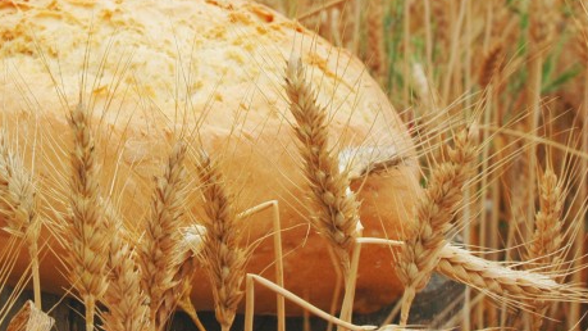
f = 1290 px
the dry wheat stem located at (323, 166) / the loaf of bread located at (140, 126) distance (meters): 0.155
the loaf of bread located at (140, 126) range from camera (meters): 0.656
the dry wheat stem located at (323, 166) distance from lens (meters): 0.521
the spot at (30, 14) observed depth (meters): 0.757
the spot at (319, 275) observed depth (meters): 0.666
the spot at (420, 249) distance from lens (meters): 0.526
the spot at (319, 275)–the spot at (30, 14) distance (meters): 0.225
